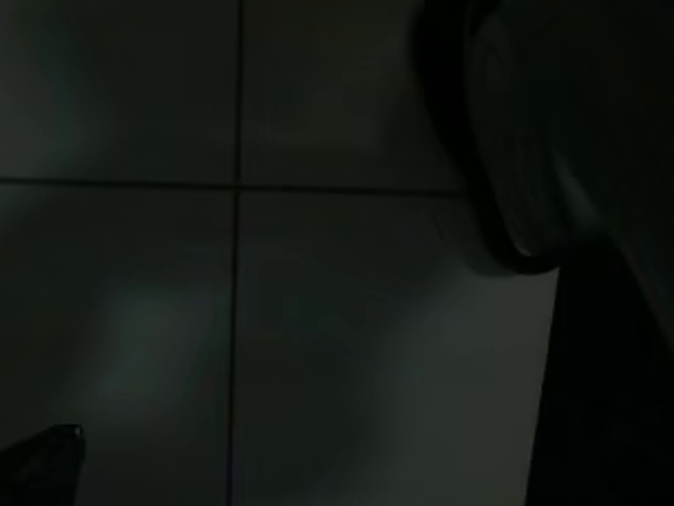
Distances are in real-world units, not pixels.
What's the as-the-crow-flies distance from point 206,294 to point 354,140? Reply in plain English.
The straight-line distance between point 206,294 and point 354,140 is 5.4 inches.
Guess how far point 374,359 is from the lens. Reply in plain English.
Along the camera's viewing axis, point 374,359 is 23.7 inches out.
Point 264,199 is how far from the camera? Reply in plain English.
Relative to the camera, point 264,199 sits at a depth of 22.4 inches.
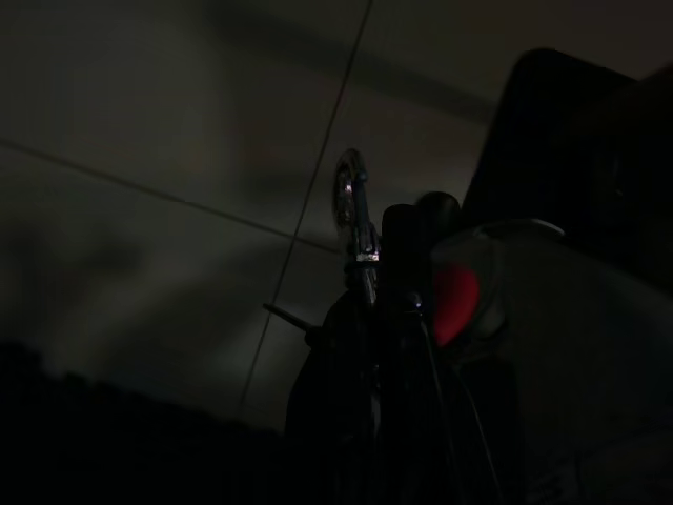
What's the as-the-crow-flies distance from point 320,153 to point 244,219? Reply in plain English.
The straight-line distance between point 320,153 and point 244,219 is 5.9 inches.
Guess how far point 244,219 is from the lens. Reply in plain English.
Along the camera's viewing axis, point 244,219 is 24.8 inches out.
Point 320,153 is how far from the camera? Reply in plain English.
Relative to the camera, point 320,153 sits at a depth of 24.2 inches.
